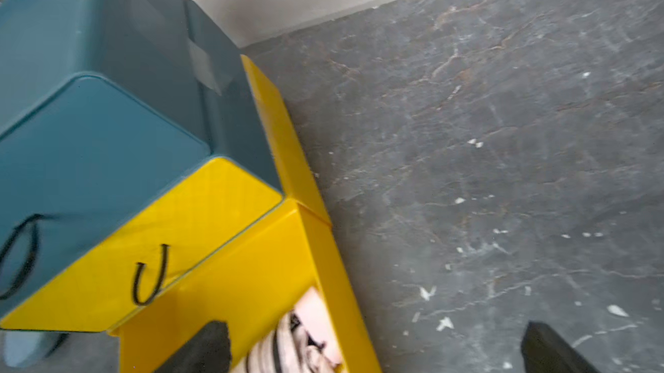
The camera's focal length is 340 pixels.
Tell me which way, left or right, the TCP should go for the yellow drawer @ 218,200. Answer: My answer: left.
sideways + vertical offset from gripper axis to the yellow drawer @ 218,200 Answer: Move the gripper 12 cm left and 5 cm down.
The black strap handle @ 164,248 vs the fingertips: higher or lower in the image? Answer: The black strap handle @ 164,248 is higher in the image.
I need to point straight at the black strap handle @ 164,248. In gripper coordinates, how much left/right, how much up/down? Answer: Shift 16 cm left and 8 cm down.
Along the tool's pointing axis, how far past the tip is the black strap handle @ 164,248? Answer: Approximately 12 cm.
